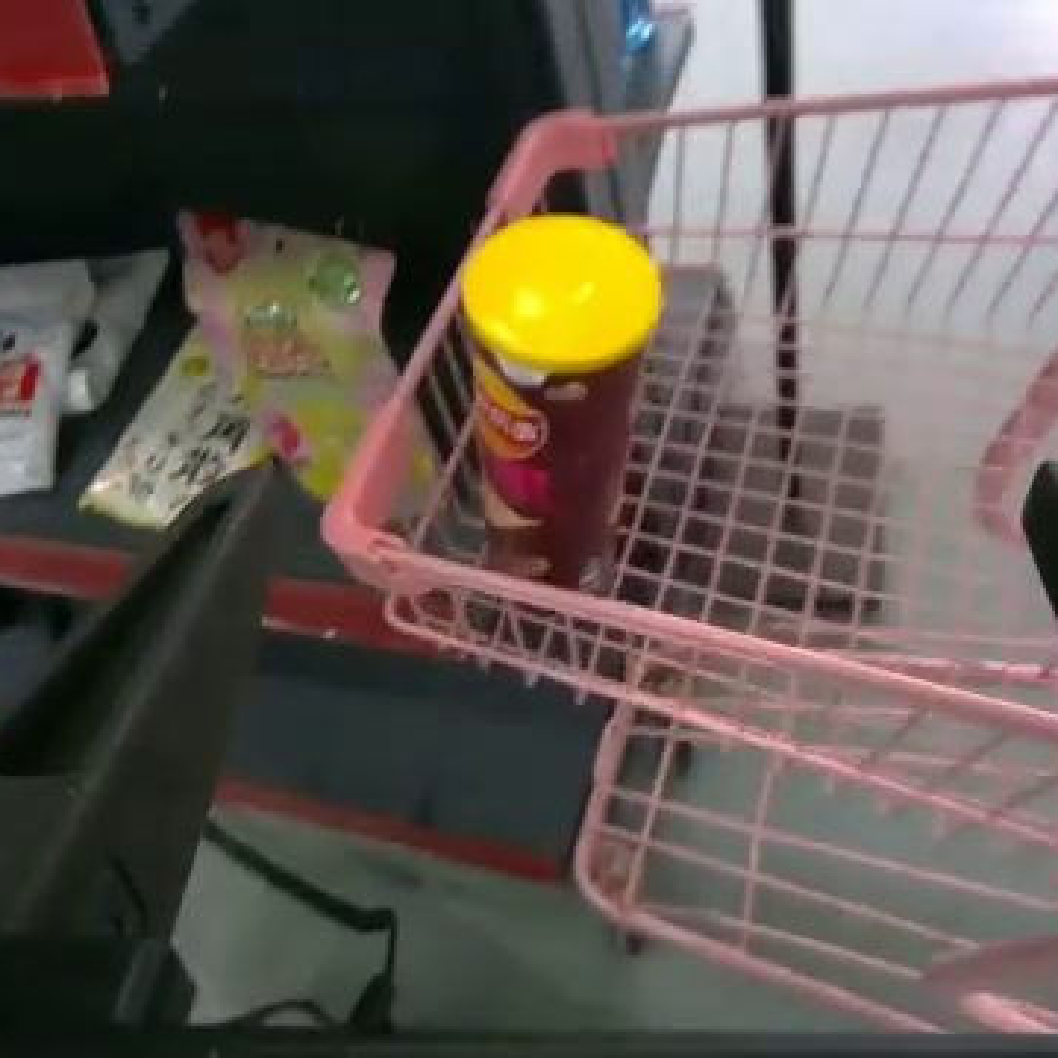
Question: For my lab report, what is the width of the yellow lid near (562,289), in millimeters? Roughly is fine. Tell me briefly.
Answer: The yellow lid near (562,289): about 67 mm.

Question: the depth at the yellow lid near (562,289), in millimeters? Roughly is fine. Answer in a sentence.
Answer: The yellow lid near (562,289) sits about 326 mm away.

